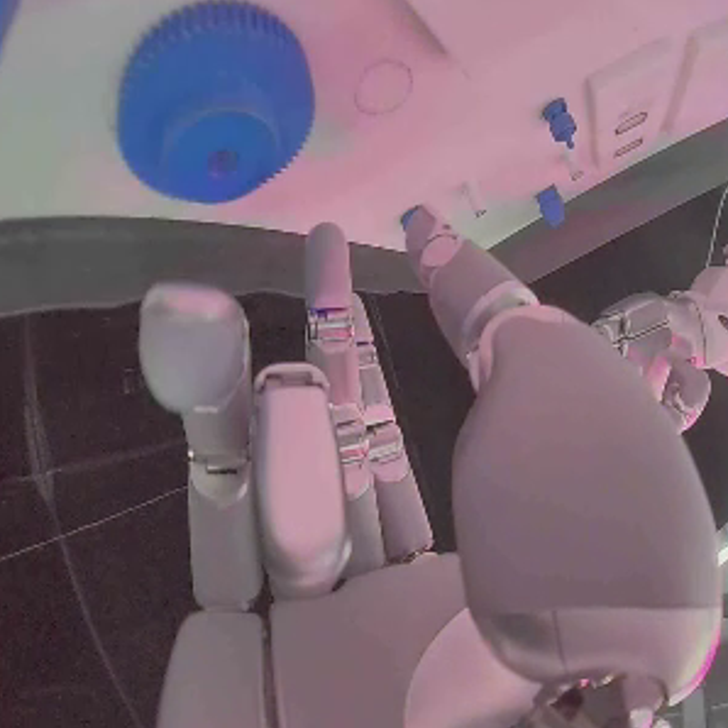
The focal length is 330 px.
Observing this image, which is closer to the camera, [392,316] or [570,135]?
[570,135]

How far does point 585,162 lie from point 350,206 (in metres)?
0.18

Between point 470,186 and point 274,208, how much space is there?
0.12 meters

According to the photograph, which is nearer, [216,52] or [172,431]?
[216,52]

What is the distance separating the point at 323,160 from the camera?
0.442 ft

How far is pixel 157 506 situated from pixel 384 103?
2.232 ft

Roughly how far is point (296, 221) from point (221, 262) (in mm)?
53

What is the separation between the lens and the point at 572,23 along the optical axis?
0.08 m

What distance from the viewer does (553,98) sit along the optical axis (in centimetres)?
12.8

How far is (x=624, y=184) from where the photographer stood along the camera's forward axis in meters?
0.26

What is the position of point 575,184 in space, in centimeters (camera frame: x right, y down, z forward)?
(18.1, -13.1, 23.3)

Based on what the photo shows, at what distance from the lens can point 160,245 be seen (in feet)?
0.49

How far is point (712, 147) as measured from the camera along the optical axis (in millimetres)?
192

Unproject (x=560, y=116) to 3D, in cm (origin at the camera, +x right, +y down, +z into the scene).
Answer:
(9.6, -10.5, 13.0)

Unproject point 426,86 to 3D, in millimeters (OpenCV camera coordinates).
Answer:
(20, -88, 111)

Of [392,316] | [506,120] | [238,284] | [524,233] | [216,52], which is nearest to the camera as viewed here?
[216,52]

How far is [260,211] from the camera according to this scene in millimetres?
152

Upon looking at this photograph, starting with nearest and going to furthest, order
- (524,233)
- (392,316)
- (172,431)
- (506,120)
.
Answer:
(506,120)
(524,233)
(172,431)
(392,316)

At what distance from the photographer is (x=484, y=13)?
0.07 m

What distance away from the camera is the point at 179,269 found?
175mm

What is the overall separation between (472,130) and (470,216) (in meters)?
0.10

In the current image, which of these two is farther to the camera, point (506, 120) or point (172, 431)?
point (172, 431)

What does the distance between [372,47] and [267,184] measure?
66 mm
